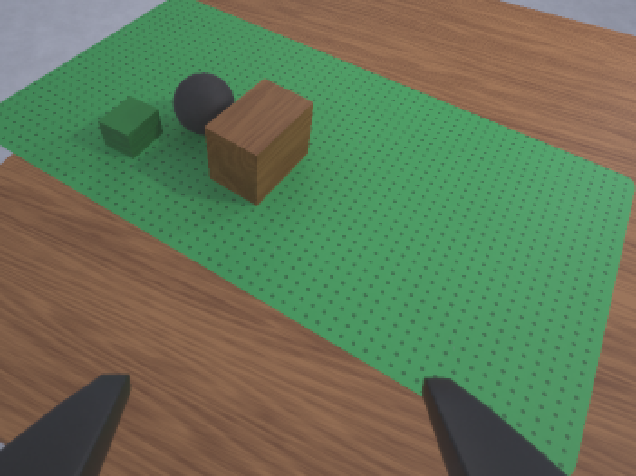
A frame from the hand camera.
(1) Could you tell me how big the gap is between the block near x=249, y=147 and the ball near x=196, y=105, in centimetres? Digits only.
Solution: 1.8
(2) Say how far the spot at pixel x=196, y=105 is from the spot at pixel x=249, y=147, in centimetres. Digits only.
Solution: 8.4
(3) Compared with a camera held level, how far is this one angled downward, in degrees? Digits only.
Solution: 55
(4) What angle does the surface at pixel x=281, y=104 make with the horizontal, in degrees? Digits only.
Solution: 0
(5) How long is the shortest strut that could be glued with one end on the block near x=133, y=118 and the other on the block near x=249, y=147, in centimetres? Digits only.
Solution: 7.1
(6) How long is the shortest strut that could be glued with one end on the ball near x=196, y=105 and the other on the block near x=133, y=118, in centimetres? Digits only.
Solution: 1.3
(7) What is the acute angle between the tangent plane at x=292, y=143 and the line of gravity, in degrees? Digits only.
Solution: 0
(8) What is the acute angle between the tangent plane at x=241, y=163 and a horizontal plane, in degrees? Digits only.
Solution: 90
